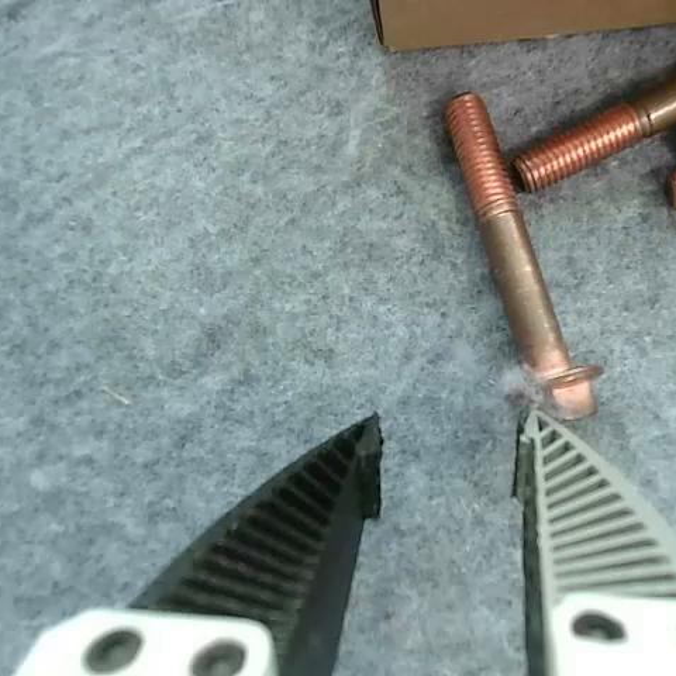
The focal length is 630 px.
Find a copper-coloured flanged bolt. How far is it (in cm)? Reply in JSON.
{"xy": [517, 273], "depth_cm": 13.3}
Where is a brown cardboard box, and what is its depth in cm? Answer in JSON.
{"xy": [410, 24], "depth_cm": 13.9}
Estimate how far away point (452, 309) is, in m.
0.142
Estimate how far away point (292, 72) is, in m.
0.150
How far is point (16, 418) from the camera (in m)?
0.142
